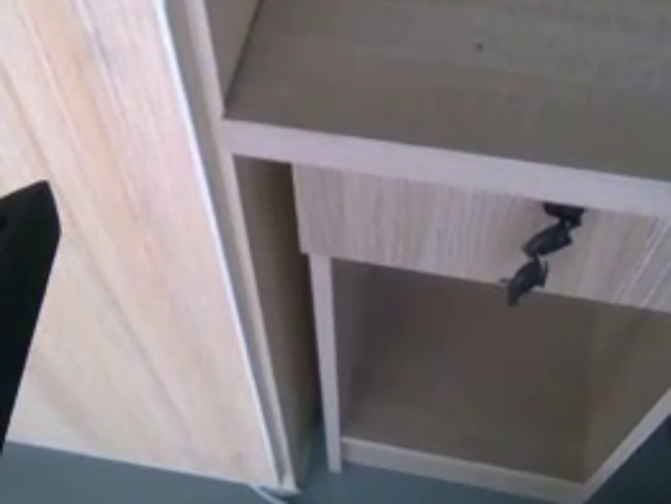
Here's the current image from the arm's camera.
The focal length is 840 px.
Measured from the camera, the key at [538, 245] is 17 inches away.
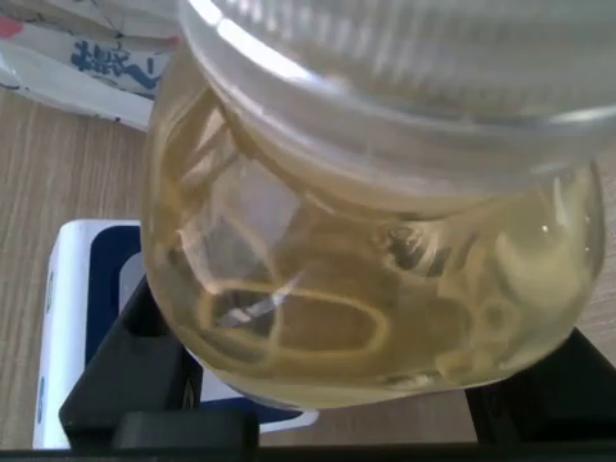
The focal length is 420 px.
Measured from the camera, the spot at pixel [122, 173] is 9 inches away.
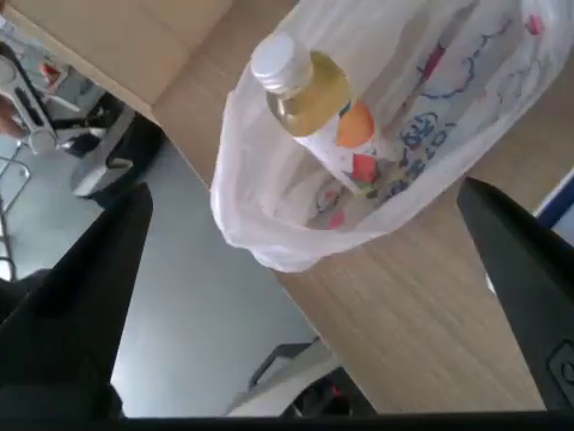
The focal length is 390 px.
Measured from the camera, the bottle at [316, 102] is 11 inches away.
